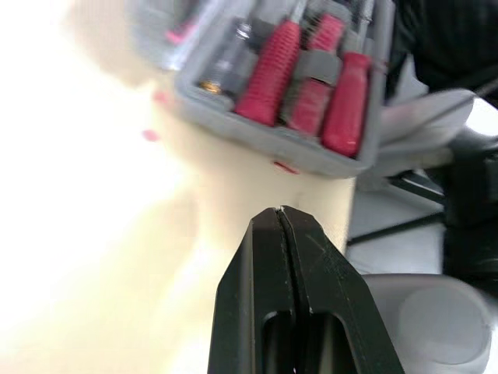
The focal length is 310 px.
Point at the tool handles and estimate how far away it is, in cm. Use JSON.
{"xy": [272, 74], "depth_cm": 17.9}
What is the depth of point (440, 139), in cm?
32.8
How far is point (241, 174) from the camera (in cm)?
16.0
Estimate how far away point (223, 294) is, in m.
0.065
